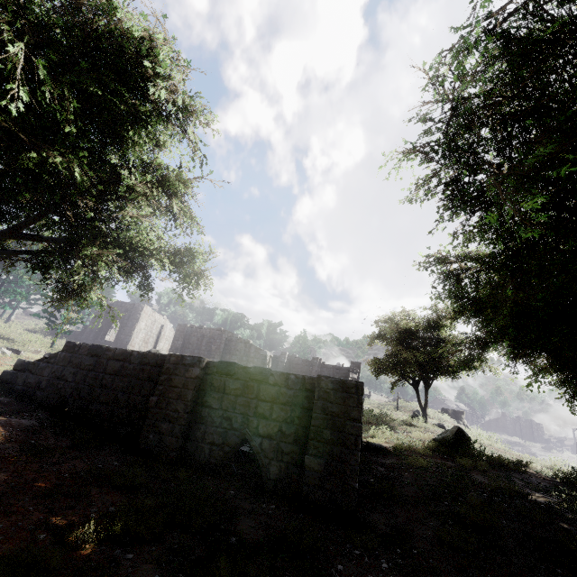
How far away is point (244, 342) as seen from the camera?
3086cm

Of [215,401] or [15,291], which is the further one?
[15,291]

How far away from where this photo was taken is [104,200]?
24.5 feet

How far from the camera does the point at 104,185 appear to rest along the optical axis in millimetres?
7203

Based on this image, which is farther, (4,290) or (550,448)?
(550,448)

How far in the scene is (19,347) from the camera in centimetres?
1847

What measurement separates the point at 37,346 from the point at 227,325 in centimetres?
5452

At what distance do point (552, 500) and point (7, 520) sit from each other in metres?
12.3

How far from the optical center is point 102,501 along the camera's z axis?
5520mm

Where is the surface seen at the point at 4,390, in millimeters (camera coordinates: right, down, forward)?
(-10329, 3716, 10477)

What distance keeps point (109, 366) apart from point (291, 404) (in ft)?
21.9

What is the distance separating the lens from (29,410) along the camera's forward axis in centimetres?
918

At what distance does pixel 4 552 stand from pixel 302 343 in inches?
2113

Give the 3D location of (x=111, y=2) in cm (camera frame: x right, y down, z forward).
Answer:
(-285, -460, 464)

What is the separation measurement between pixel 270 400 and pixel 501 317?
617 centimetres

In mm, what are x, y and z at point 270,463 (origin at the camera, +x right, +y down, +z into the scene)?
(-478, 4763, 7836)

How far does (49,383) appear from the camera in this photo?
10352mm

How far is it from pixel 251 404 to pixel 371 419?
12.5 metres

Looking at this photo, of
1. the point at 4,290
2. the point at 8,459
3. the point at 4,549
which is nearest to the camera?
the point at 4,549

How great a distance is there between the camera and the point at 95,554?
4.18 m

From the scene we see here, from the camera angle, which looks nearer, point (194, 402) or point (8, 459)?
point (8, 459)

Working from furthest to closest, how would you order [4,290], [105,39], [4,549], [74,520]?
[4,290] → [105,39] → [74,520] → [4,549]

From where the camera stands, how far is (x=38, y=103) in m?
5.64
